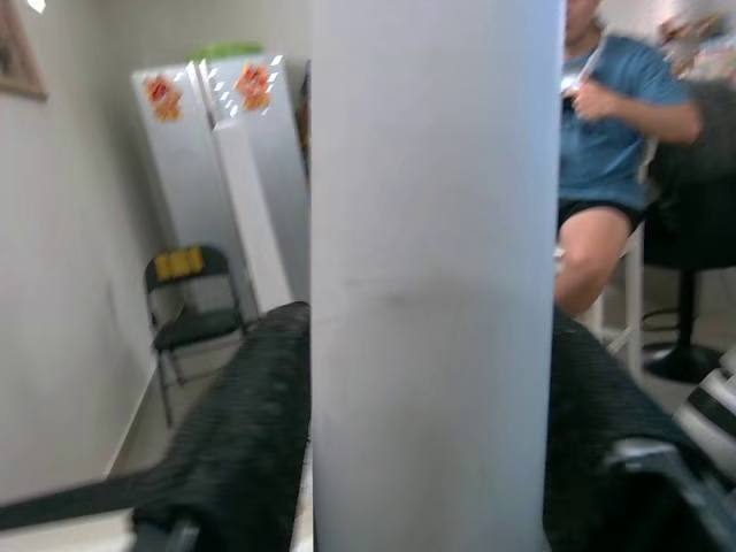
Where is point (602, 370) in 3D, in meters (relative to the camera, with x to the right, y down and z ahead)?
(0.034, 0.014, 0.069)

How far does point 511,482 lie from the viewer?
2.39 inches

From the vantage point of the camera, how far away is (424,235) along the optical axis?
5.8 centimetres

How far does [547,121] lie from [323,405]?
0.157ft

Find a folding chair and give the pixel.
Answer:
(189,305)

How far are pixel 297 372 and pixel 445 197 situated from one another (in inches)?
1.40

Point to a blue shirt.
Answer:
[616,128]

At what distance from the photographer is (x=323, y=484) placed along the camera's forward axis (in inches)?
2.56

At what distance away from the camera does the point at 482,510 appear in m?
0.060

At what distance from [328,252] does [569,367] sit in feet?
0.132

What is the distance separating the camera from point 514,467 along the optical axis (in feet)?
0.199

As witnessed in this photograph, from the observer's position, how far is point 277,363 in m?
0.073

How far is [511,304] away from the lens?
6.0cm

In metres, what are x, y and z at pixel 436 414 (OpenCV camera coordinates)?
(0.008, 0.018, 0.059)

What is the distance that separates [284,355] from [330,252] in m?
0.022

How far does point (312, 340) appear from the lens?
0.065 meters
